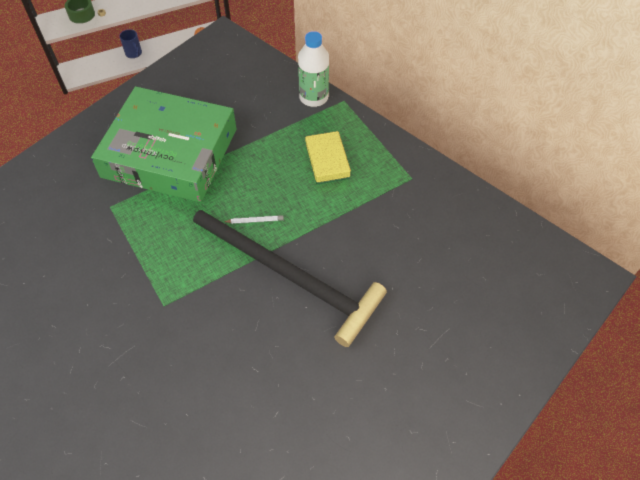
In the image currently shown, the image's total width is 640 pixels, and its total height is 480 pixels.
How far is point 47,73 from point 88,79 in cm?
18.5

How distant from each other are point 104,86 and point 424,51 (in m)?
1.598

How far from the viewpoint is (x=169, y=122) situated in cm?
115.3

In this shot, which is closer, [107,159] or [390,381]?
[390,381]

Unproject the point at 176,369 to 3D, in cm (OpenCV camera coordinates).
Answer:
(-21.5, 19.4, 96.8)

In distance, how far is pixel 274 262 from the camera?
103.8 cm

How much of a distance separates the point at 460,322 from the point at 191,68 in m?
0.740

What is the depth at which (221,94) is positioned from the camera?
1.272m

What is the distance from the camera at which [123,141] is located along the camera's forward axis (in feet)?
3.704

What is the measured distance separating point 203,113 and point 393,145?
353mm

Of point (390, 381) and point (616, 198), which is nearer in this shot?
point (390, 381)

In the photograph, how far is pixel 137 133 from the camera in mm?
1139

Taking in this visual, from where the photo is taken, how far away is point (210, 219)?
108.0 centimetres

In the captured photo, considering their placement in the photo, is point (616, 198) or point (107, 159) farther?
point (616, 198)

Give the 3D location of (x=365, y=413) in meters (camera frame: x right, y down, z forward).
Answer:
(0.066, 0.250, 0.933)

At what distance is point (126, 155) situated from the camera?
1112 mm

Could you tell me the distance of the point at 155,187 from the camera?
3.712 ft

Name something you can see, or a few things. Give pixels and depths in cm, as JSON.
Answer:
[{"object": "sponge", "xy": [327, 158], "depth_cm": 115.2}, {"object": "box", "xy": [165, 143], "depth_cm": 112.7}]
